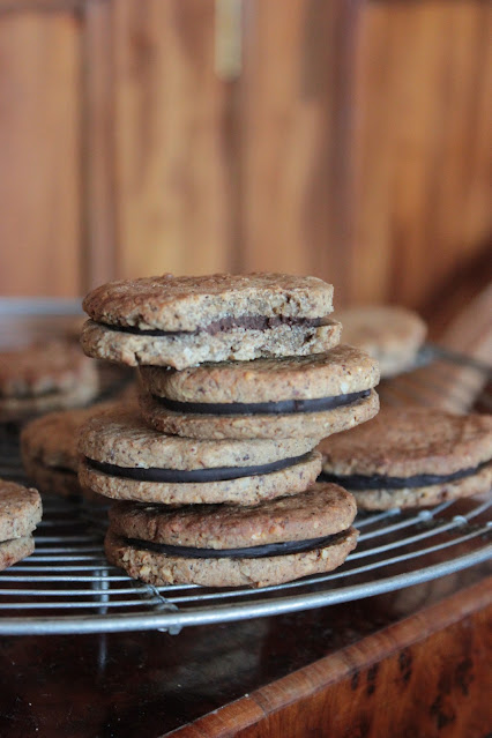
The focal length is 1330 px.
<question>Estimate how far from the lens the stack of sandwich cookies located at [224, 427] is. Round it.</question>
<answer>31 centimeters, roughly.</answer>
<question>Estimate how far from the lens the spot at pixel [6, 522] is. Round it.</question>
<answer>32 centimeters, roughly.</answer>
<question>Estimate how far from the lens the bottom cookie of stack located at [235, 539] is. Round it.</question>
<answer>31 centimeters, roughly.</answer>
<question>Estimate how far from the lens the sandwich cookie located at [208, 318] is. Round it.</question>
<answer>31 centimeters, roughly.</answer>
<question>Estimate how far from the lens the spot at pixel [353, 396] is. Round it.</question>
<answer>32 centimeters, roughly.</answer>
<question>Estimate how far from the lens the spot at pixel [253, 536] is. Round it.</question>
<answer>31 centimeters, roughly.</answer>
